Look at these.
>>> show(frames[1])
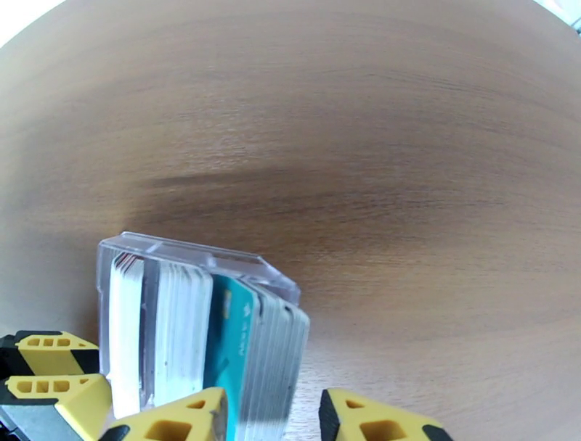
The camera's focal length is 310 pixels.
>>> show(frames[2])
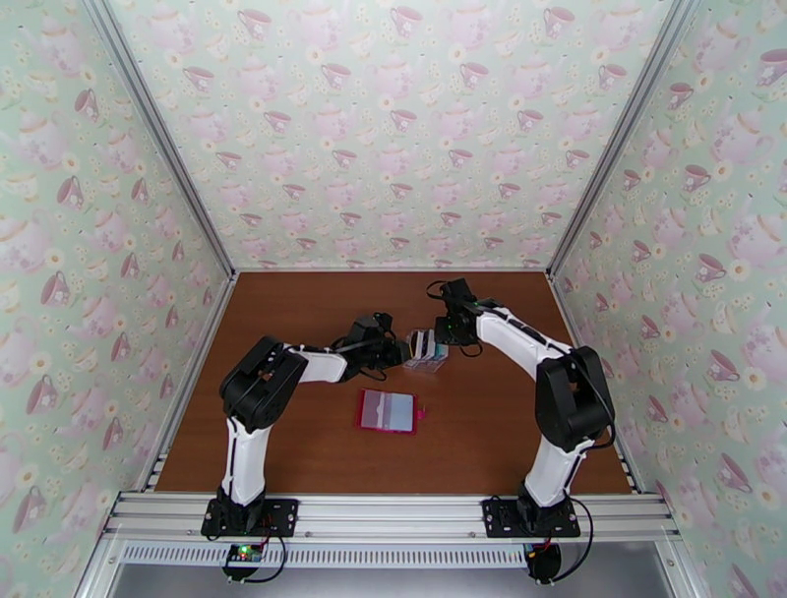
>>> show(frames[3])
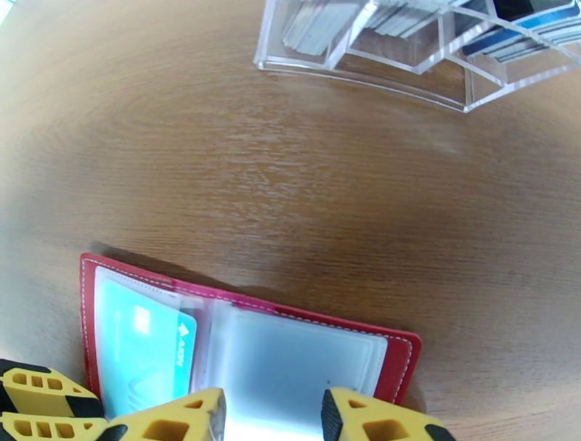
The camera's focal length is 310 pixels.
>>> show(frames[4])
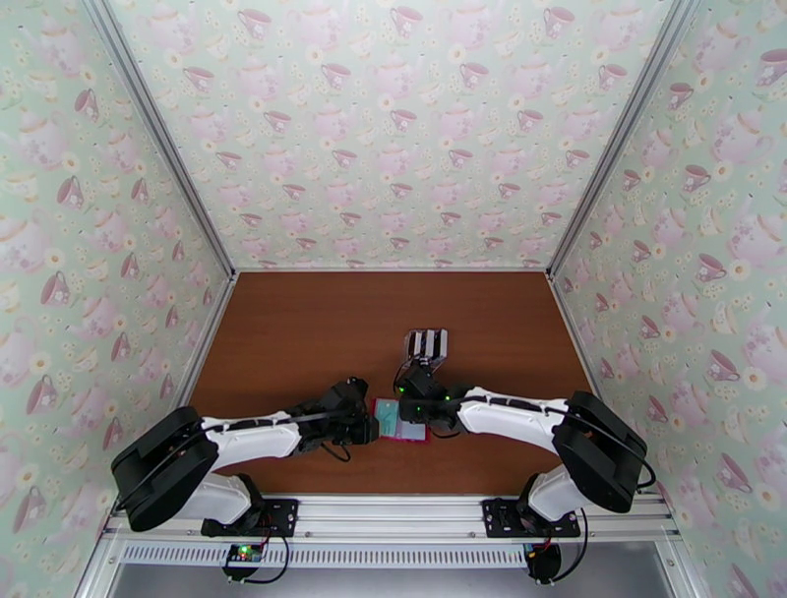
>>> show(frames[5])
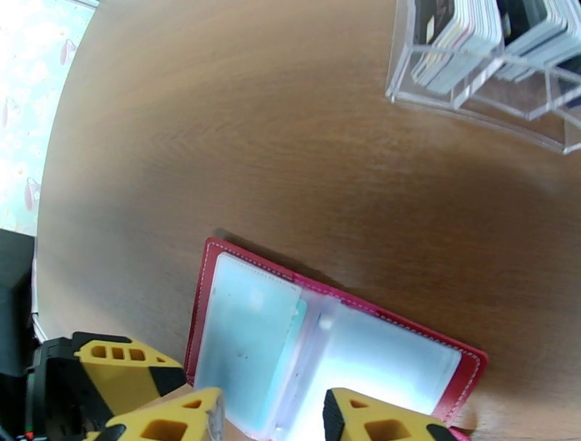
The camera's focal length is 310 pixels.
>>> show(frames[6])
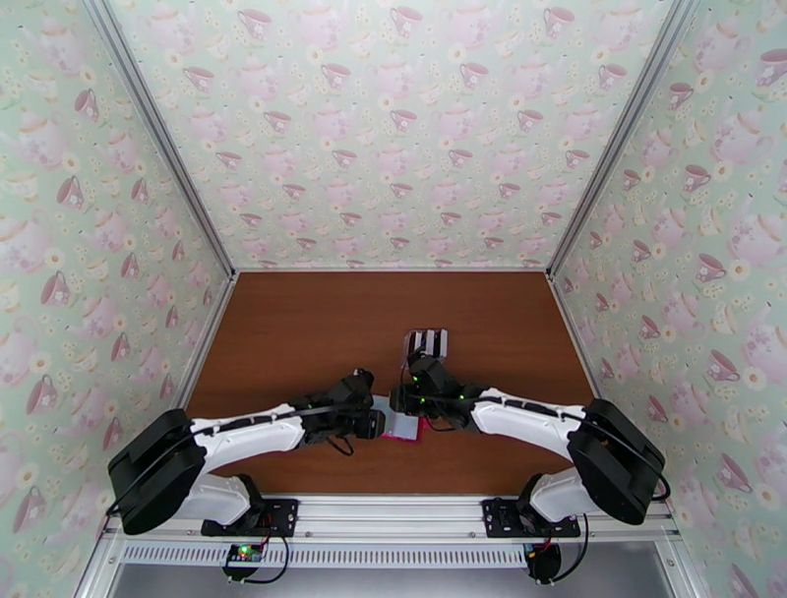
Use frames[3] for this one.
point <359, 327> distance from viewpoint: 11.3 centimeters
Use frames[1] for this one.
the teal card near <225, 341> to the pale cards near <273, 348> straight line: 1.9 centimeters
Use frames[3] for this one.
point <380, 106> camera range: 11.2 centimeters
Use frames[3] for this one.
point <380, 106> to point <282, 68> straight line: 4.6 centimeters
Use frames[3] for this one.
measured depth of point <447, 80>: 10.5 centimeters
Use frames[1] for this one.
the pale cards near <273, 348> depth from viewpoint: 9.6 centimeters
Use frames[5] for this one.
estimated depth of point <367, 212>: 13.6 centimeters
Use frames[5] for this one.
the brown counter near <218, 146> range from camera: 18.1 centimeters
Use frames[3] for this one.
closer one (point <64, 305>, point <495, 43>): point <495, 43>
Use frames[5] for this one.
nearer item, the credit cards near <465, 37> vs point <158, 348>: the credit cards near <465, 37>
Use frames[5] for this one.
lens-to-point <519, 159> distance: 9.9 centimeters
